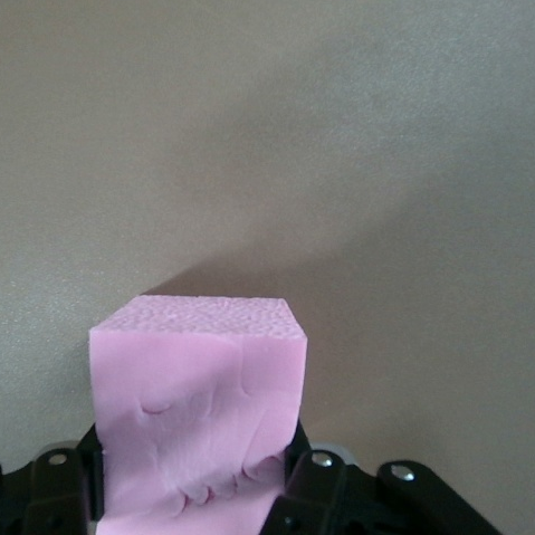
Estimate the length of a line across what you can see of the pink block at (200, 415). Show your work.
True span ≈ 5.6 cm
Endpoints: (96, 415), (297, 415)
Apparent span = 297 − 96 = 201 px
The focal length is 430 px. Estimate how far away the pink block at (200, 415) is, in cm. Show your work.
Depth = focal length × true span / apparent span = 430 × 5.6 / 201 = 12.0 cm
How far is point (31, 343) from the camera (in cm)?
18.1
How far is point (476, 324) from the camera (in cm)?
17.7
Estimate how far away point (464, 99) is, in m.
0.17
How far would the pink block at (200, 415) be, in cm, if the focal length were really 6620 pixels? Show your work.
Depth = focal length × true span / apparent span = 6620 × 5.6 / 201 = 184.4 cm
